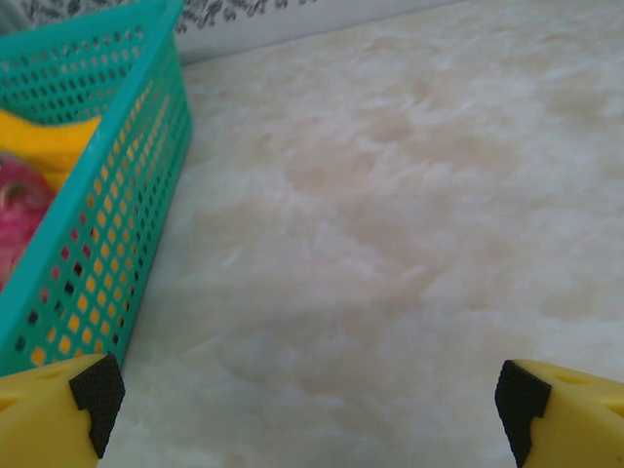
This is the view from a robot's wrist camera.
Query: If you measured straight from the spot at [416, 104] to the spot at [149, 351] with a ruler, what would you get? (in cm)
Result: 27.5 cm
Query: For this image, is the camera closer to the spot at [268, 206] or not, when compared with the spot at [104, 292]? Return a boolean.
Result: false
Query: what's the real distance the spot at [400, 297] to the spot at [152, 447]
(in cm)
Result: 15.2 cm
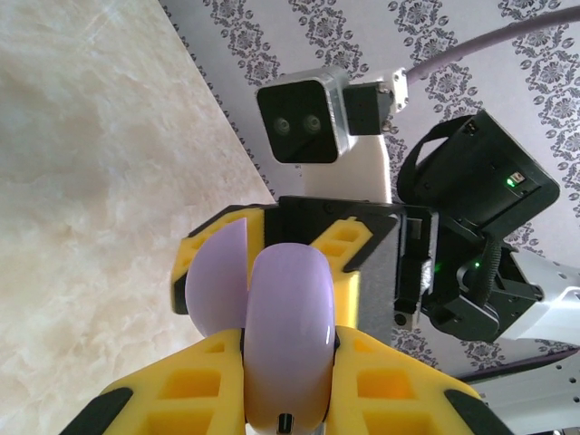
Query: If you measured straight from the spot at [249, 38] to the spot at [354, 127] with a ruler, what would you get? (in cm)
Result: 55.0 cm
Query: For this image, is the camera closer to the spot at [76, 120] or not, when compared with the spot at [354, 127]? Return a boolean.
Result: false
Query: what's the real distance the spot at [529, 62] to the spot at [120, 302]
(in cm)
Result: 64.6 cm
